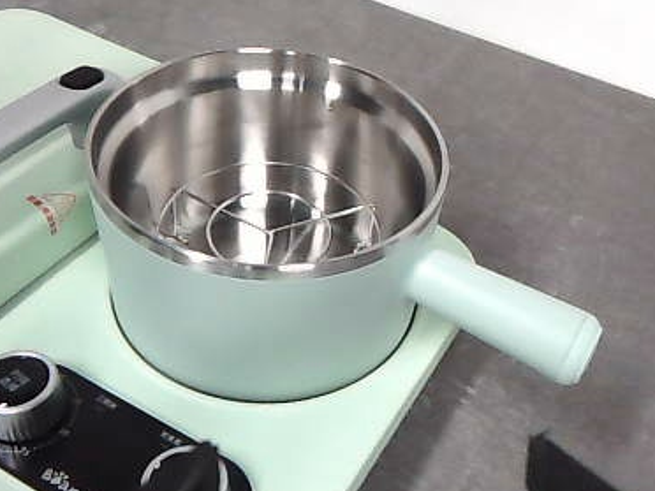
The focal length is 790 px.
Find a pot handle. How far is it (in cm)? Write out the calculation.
Location: (539, 329)
Edges: (415, 269), (591, 357)
Span in the image = √((591 - 415)² + (357 - 269)²) = 197 px
True span ≈ 8.1 cm
Distance from the camera = focal length × true span / span in the image = 790 × 8.1 / 197 = 32.5 cm
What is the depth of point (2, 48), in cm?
47.1
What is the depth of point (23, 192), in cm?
37.4
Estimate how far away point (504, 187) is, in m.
0.577
